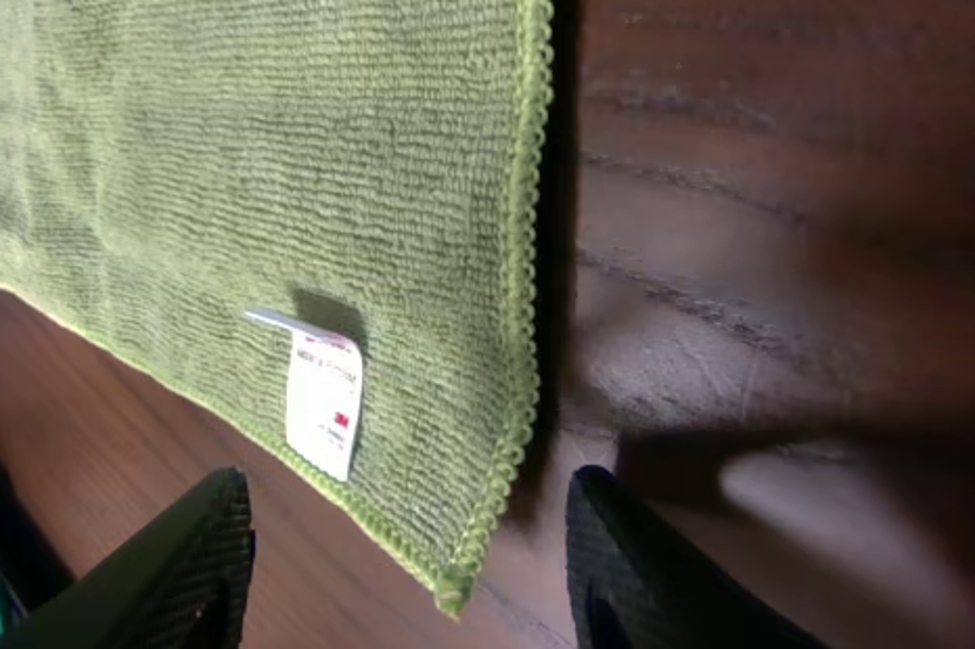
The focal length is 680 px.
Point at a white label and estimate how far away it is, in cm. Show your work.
Location: (321, 373)
Edges: (300, 321), (347, 473)
Apparent size = √((347 − 300)² + (473 − 321)²) = 159 px
Real size ≈ 3.1 cm
Distance from the camera = focal length × real size ÷ apparent size = 680 × 3.1 ÷ 159 = 13.3 cm
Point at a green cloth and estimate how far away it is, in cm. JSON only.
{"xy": [224, 105], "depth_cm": 14.4}
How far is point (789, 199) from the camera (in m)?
0.075
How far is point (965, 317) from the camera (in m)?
0.066
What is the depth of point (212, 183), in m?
0.149
